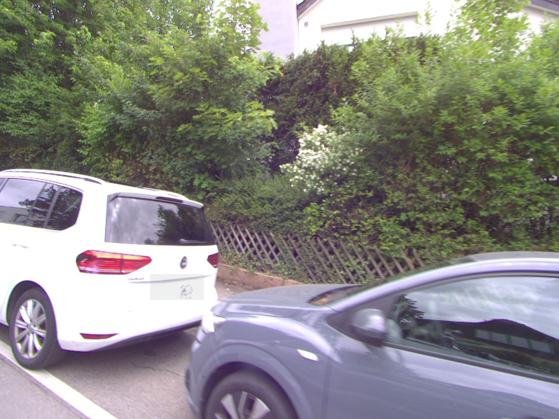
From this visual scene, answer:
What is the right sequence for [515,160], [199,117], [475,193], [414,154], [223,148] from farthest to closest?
[223,148] > [199,117] > [414,154] > [475,193] > [515,160]

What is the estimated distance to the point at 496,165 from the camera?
4516 mm

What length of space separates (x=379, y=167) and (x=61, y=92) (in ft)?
29.5

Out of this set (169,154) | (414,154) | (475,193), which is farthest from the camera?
(169,154)

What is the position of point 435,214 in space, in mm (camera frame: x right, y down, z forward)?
(2255, 67, 5141)

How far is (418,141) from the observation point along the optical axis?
16.0 ft

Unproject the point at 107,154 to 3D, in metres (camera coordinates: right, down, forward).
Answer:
(-4.35, -1.34, 9.04)

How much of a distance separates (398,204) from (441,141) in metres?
1.01

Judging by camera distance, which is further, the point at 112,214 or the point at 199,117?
the point at 199,117

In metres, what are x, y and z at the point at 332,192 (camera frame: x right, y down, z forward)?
(0.88, -0.27, 5.86)

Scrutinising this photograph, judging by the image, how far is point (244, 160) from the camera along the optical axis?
25.4ft

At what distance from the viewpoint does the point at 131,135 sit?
858 centimetres

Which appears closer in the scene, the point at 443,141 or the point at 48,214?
the point at 48,214

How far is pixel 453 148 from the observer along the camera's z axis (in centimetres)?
465

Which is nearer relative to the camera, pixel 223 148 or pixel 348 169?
pixel 348 169

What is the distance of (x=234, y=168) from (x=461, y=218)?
418 centimetres

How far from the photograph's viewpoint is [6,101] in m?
10.4

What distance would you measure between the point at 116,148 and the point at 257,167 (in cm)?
427

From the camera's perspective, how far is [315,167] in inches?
230

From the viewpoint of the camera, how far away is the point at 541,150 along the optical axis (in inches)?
165

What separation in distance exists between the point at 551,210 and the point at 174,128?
652 centimetres

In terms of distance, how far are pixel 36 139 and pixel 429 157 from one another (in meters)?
10.7

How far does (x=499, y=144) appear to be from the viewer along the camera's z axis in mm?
4672
